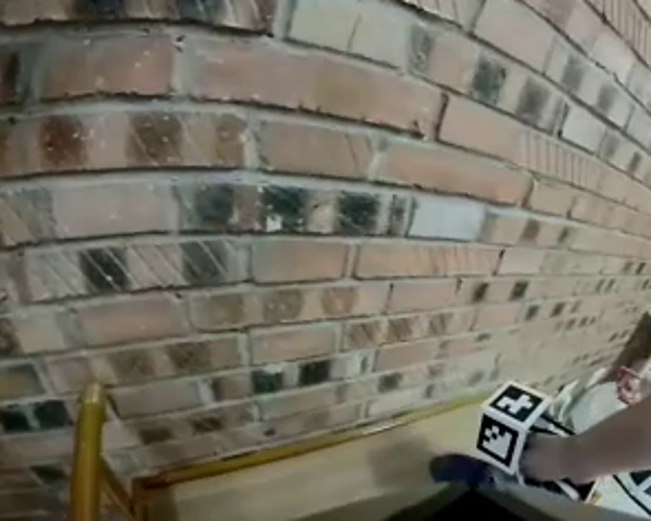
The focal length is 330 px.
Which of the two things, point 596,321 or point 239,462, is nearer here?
point 239,462

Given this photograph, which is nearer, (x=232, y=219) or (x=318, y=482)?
(x=232, y=219)

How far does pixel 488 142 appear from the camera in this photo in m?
0.364

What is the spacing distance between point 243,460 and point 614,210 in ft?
2.534

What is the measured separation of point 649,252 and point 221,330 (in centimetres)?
100.0

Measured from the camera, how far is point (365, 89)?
309mm

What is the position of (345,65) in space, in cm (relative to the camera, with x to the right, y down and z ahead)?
(0.8, -17.5, 29.5)

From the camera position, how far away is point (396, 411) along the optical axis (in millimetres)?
584

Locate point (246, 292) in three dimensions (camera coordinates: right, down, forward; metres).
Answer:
(-0.087, 0.033, 0.381)

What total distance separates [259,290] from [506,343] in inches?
19.62

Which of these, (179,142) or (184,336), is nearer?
(179,142)

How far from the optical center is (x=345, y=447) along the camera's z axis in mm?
451

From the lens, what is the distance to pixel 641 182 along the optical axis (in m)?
0.472

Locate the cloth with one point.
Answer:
[460, 473]

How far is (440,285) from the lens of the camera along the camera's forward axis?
46.0 centimetres

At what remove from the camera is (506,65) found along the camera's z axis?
1.047 feet

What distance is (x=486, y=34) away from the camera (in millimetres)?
298

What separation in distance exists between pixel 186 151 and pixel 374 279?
0.805ft
